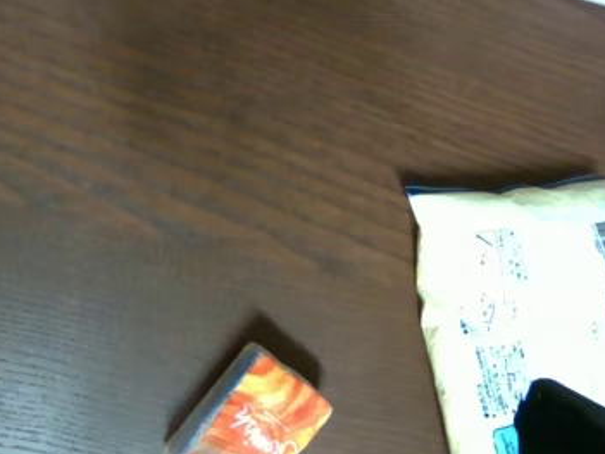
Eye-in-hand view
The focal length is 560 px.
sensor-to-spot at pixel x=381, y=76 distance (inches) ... 12.8
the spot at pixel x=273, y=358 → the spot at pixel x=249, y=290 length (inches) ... 1.6
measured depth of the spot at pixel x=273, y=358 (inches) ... 11.1
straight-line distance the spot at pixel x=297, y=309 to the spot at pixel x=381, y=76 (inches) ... 5.6
